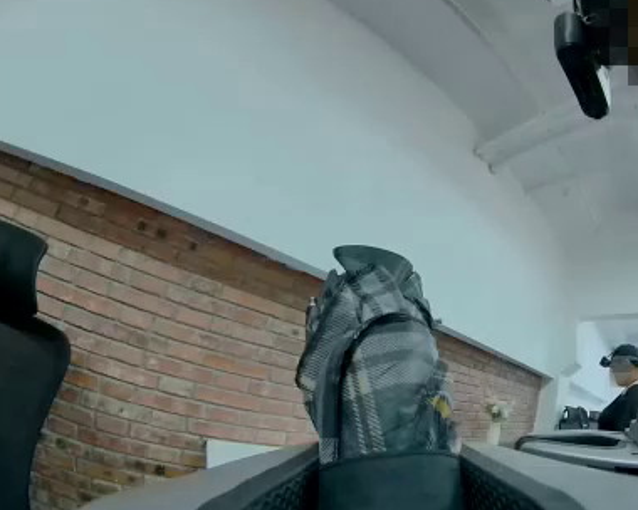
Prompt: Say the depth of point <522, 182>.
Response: 2.22 m.

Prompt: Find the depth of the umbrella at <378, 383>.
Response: 0.09 m.

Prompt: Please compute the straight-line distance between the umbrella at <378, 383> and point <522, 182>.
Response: 3.13 m.

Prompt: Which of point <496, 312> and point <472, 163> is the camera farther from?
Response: Point <472, 163>.

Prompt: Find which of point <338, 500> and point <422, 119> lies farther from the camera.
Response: Point <422, 119>.

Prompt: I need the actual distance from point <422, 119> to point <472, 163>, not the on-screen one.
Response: 0.57 m.

